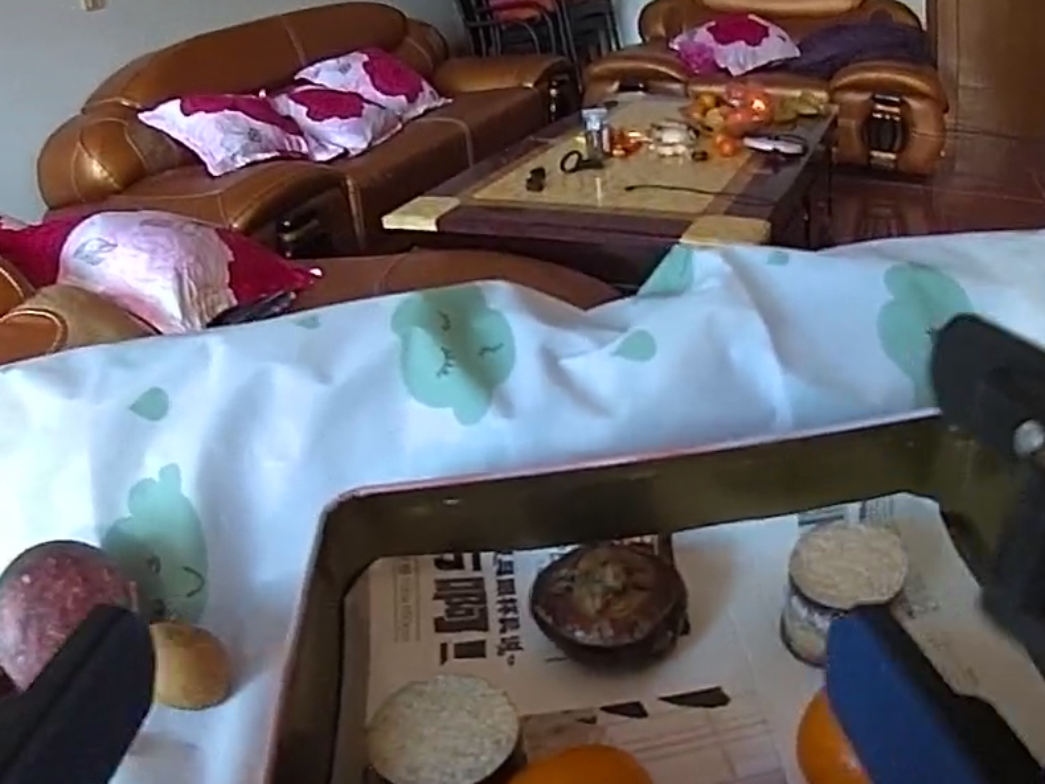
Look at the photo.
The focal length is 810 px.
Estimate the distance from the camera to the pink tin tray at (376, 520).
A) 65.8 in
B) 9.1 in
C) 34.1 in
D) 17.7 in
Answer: B) 9.1 in
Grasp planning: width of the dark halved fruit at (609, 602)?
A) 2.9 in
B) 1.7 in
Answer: B) 1.7 in
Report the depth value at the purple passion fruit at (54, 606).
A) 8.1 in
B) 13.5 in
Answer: A) 8.1 in
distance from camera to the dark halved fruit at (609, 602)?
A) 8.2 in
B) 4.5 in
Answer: A) 8.2 in
